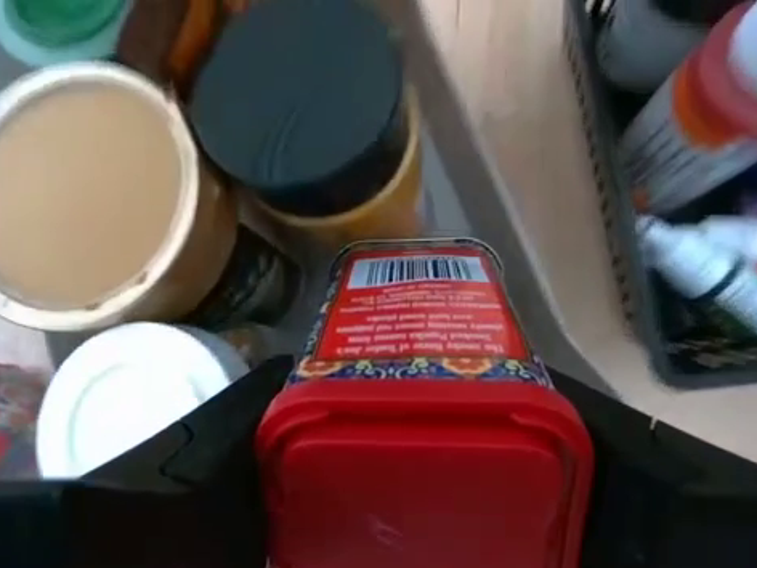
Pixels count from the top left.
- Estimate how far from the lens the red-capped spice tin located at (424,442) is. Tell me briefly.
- Estimated at 6.6 cm.
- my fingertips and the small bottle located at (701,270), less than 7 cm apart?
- no
